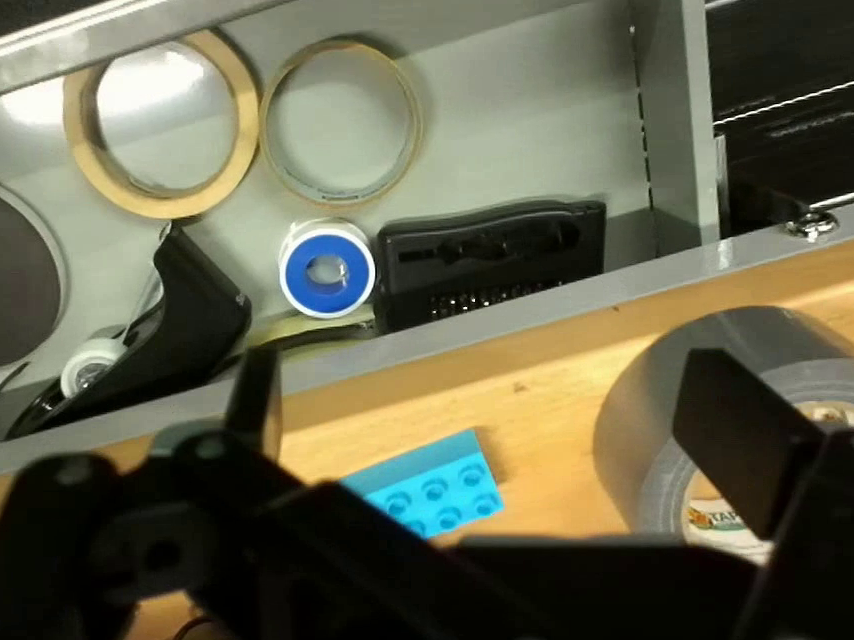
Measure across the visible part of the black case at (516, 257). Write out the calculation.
True size: about 12.6 cm
Edge pixels: (381, 278), (604, 244)
Size in pixels = sqrt((604 - 381)^2 + (278 - 244)^2) = 226 px
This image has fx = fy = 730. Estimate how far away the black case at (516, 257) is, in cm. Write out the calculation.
Depth = focal length * true size / size in pixels = 730 * 12.6 / 226 = 40.7 cm
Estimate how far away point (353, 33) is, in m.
0.371
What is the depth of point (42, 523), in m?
0.096
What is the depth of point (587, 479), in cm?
32.4
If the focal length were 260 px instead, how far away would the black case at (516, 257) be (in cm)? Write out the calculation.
Depth = focal length * true size / size in pixels = 260 * 12.6 / 226 = 14.5 cm
